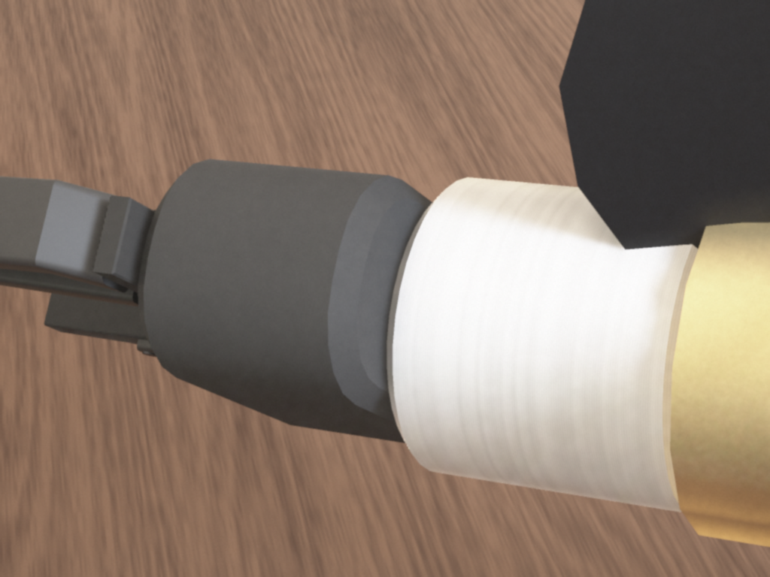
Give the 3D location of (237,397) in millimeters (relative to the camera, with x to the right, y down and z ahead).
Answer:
(-36, 26, 476)

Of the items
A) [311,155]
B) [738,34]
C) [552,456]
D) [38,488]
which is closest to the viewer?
[738,34]

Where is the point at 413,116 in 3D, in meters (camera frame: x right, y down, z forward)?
(0.016, -0.096, 1.101)

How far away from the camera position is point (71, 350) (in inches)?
34.44

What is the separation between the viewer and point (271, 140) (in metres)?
1.073

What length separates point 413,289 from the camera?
17.15 inches

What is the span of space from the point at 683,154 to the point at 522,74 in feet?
2.475

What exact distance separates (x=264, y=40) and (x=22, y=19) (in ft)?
0.517

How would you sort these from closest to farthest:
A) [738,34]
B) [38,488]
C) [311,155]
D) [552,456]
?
[738,34] → [552,456] → [38,488] → [311,155]

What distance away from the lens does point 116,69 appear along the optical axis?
116.3 centimetres

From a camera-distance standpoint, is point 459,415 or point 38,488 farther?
point 38,488

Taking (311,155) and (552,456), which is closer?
(552,456)

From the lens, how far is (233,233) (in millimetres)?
437

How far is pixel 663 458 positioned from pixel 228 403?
1.437ft

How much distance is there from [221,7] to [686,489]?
0.885 metres

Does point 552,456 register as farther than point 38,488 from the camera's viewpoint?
No

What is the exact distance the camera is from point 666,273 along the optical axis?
0.414 m

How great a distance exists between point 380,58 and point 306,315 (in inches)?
30.08

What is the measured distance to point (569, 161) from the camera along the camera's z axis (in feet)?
3.440

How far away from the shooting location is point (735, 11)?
0.391m

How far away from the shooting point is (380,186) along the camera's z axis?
17.20 inches

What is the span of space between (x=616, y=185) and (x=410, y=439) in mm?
78

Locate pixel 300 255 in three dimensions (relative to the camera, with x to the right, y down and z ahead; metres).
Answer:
(-0.018, -0.007, 0.429)
